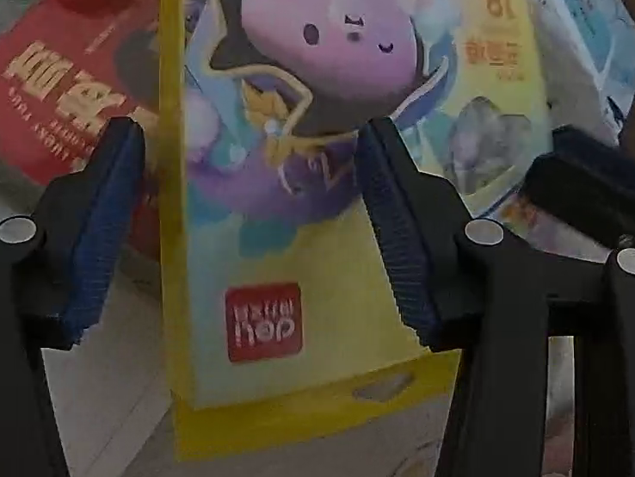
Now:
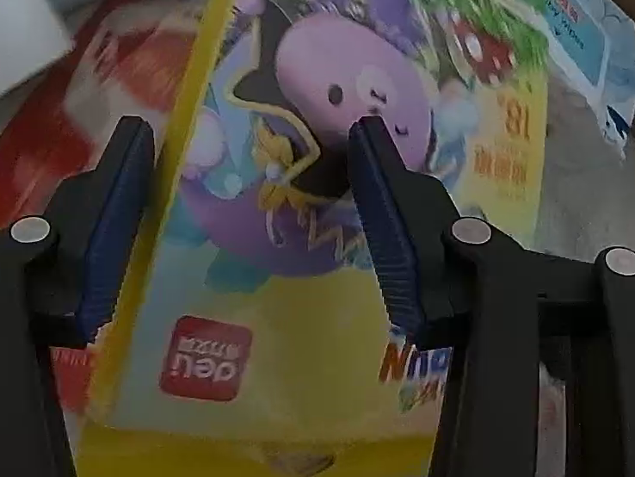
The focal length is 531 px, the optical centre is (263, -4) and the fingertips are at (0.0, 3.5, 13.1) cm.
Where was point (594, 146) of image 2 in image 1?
[594, 122]
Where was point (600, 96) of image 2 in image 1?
[602, 84]
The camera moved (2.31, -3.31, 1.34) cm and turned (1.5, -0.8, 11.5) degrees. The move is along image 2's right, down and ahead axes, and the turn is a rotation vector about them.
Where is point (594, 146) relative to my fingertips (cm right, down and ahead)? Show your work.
Same point in image 1: (594, 122)
Lens distortion: too large to triangulate
Estimated depth ≈ 20.7 cm
Right of the camera ≈ 15.6 cm
Down from the camera ≈ 7.1 cm
Offset = (right, down, depth) − fingertips = (15.6, 7.1, 20.7) − (0.0, 3.5, 13.1) = (15.6, 3.6, 7.6) cm
Between the fingers? no
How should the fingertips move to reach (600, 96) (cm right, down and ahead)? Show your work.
Same point in image 1: (602, 84)
Lens distortion: too large to triangulate
Estimated depth ≈ 21.0 cm
Right of the camera ≈ 15.8 cm
Down from the camera ≈ 4.7 cm
Offset = (right, down, depth) − fingertips = (15.8, 4.7, 21.0) − (0.0, 3.5, 13.1) = (15.8, 1.2, 7.9) cm
Between the fingers? no
